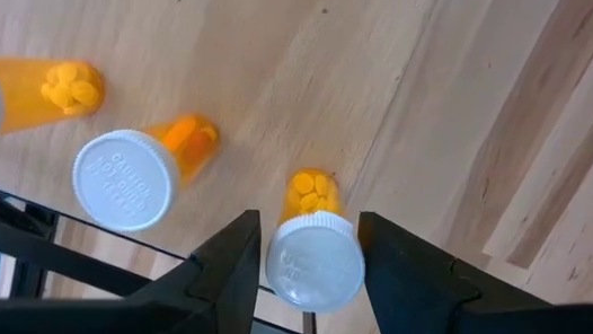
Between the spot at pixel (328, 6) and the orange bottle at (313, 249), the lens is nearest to the orange bottle at (313, 249).
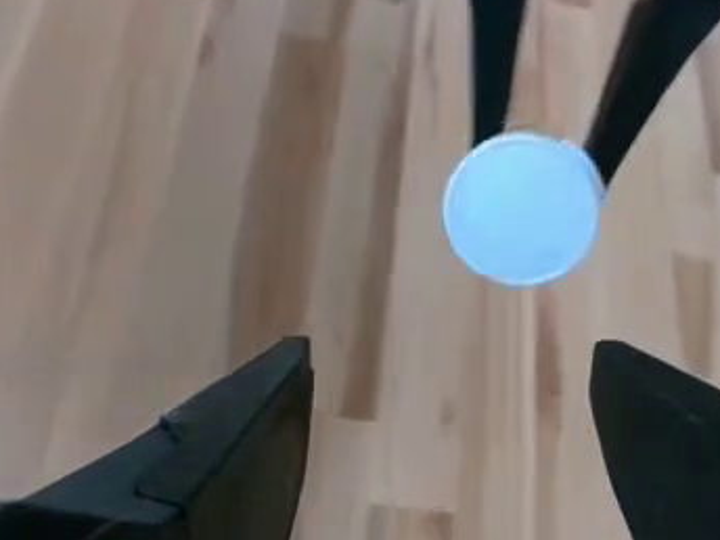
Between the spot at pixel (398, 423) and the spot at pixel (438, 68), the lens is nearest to the spot at pixel (398, 423).
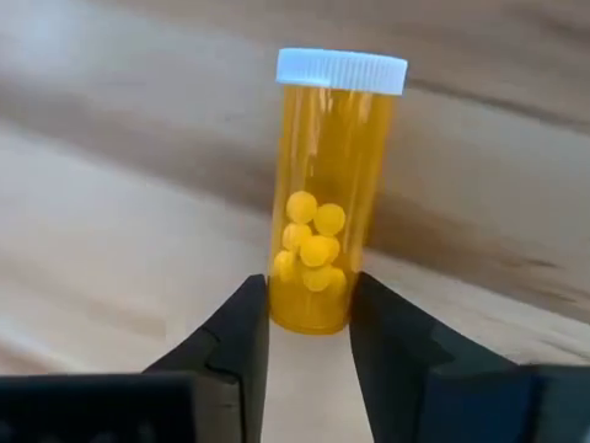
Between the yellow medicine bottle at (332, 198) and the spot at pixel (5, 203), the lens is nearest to the yellow medicine bottle at (332, 198).
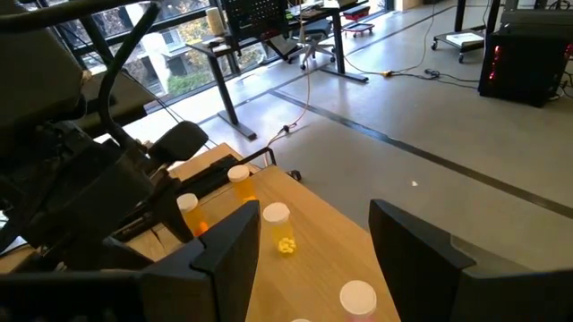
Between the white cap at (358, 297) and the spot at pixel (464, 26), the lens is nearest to the white cap at (358, 297).
